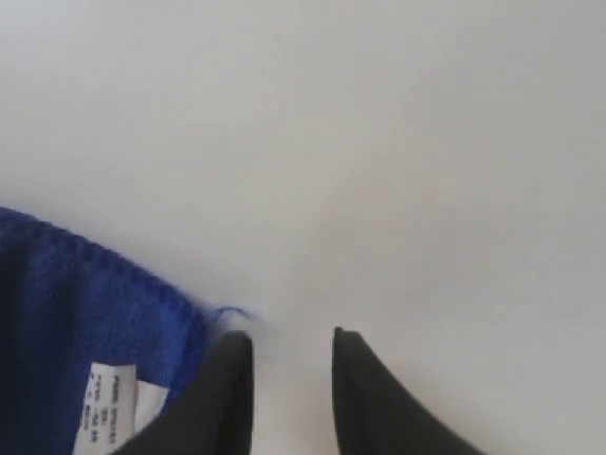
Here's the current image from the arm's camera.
Input: Could you work out the full three-part move from my fingertips to the white label at column 107, row 422 (cm)? Return JSON. Positive means left and up and forward.
Output: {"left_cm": 5.1, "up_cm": -2.9, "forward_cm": 1.6}
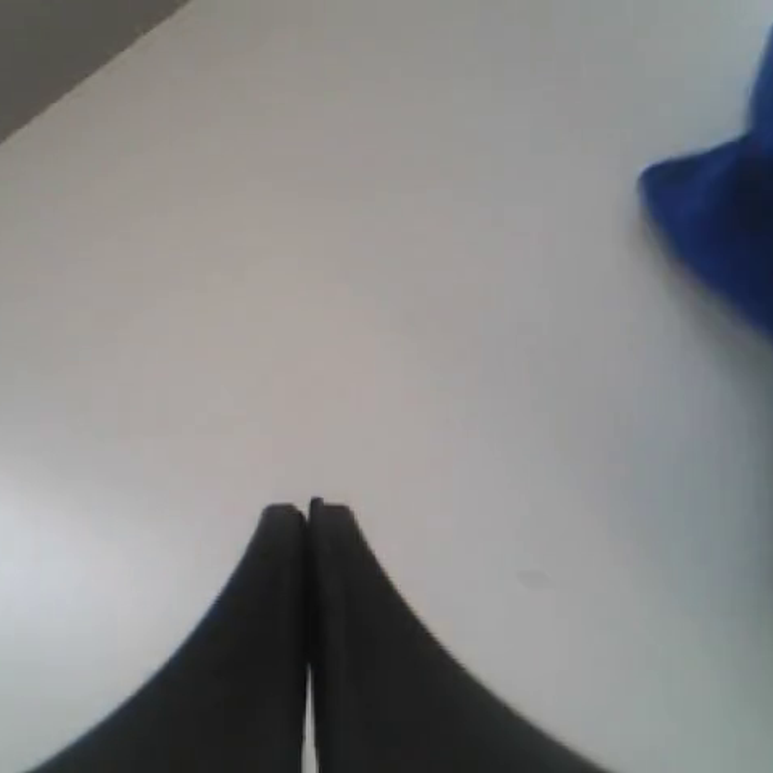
Input: Could you work out the full three-part move from my fingertips to the towel at column 728, row 205 (cm)? Return JSON. Positive means left and up and forward.
Output: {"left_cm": -13.6, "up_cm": 2.6, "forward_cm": 15.3}
